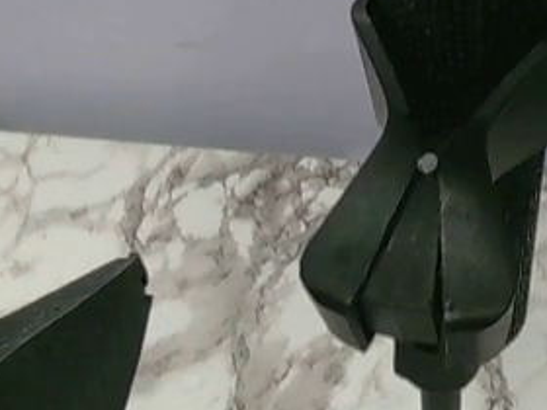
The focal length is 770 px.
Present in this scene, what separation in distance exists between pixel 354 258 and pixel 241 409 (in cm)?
35.2

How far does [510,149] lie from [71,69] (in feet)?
1.905

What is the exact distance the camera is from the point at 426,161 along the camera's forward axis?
0.463 ft

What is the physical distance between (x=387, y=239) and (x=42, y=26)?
1.905ft

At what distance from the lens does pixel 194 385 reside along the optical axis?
1.590 feet

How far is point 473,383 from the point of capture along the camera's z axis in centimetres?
45.5

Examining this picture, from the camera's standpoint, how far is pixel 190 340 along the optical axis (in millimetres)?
510

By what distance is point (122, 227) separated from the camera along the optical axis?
59.4 cm

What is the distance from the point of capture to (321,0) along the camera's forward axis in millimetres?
571

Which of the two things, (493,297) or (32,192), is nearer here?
(493,297)

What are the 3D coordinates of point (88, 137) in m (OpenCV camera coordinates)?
(-0.166, -0.062, 0.734)

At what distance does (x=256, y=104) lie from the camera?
65.3 cm

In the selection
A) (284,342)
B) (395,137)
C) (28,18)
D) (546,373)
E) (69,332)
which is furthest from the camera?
(28,18)

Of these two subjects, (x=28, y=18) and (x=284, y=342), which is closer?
(x=284, y=342)

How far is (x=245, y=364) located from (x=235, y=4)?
27.3cm

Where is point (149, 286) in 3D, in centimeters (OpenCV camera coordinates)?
(-8.3, 5.6, 54.8)

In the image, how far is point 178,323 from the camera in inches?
20.54

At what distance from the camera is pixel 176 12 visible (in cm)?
61.3

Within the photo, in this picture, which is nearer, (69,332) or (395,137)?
(69,332)

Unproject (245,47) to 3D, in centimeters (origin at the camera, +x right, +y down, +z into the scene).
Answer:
(-2.1, -12.5, 61.8)

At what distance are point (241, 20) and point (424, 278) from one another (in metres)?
0.496

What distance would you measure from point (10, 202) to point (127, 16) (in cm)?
17.1

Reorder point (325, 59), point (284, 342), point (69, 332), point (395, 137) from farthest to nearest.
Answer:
1. point (325, 59)
2. point (284, 342)
3. point (395, 137)
4. point (69, 332)
